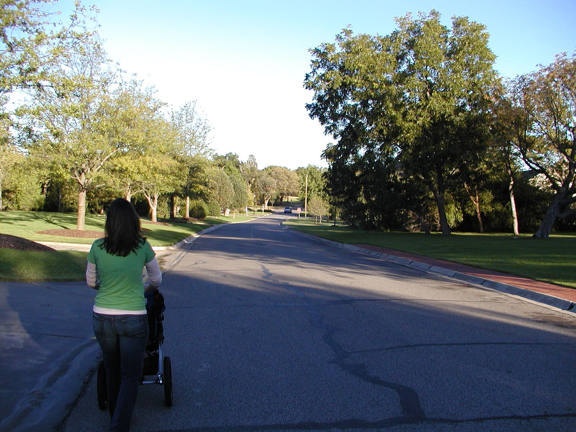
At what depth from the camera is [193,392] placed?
502 cm

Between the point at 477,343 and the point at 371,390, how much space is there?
2.51 metres

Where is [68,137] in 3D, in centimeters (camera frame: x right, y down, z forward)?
(-1019, -365, 2277)

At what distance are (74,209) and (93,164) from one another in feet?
95.6

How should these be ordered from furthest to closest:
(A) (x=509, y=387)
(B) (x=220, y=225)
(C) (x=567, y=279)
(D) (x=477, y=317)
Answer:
1. (B) (x=220, y=225)
2. (C) (x=567, y=279)
3. (D) (x=477, y=317)
4. (A) (x=509, y=387)

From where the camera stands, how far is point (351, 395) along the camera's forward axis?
16.2 feet

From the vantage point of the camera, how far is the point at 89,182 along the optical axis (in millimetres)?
24953

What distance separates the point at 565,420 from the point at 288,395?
2533 mm

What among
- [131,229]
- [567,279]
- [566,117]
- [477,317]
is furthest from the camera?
[566,117]

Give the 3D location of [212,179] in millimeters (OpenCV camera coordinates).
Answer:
(-8784, -4318, 57438)

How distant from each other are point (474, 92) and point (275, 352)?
28666mm

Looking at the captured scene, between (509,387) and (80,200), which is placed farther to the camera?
(80,200)

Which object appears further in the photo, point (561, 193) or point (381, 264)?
point (561, 193)

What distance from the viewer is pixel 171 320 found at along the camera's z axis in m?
8.27

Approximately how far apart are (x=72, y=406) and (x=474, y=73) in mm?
31136

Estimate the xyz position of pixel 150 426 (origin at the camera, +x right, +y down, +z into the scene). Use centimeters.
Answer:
(-120, 183, 426)

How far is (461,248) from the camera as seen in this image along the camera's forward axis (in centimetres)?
2233

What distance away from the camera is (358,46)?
106 feet

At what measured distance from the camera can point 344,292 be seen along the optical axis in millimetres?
11148

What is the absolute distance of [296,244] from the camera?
27.9 m

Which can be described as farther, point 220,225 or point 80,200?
point 220,225

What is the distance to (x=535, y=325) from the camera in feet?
26.9

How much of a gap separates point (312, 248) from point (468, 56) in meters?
16.1
